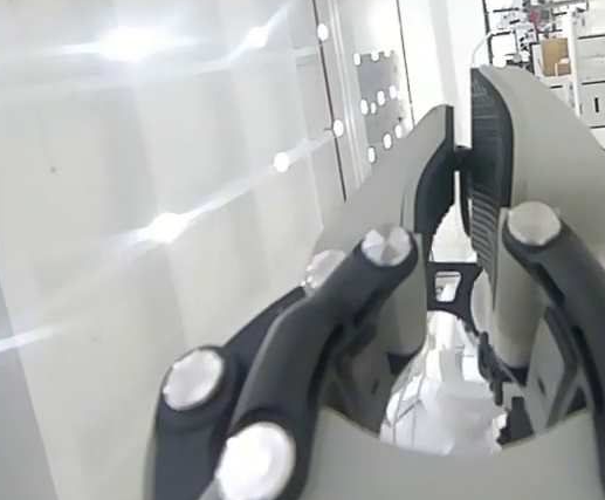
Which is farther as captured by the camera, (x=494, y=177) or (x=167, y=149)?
(x=167, y=149)

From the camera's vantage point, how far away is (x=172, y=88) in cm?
536.8

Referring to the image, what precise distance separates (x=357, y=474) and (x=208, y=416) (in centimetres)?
2.3

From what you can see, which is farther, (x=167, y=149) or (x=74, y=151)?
(x=167, y=149)

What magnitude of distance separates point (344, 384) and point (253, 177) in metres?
6.149

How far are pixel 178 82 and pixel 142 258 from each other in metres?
1.643

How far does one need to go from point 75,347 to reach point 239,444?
5.153 meters

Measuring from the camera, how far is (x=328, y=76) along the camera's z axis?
704.3 cm

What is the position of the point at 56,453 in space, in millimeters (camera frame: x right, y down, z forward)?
(-1574, 1288, 4925)

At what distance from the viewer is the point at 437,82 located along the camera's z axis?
263.84 inches

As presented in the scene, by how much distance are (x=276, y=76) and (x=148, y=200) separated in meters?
2.126

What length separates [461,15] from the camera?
245.70 inches

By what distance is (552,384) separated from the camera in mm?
86

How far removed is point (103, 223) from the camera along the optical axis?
16.422ft

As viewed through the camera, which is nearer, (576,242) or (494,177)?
(576,242)

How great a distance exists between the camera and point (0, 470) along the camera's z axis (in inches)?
197.86

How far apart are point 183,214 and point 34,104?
5.075 feet

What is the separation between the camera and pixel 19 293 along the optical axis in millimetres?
4630

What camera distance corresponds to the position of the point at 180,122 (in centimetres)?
547.0

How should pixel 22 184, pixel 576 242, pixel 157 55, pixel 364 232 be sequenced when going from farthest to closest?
pixel 157 55
pixel 22 184
pixel 364 232
pixel 576 242

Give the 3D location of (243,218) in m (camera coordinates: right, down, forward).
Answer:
(-0.567, -0.386, 6.114)

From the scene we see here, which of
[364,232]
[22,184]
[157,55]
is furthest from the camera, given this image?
[157,55]

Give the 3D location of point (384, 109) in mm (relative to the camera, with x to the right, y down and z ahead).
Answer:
(1088, -1898, 7060)
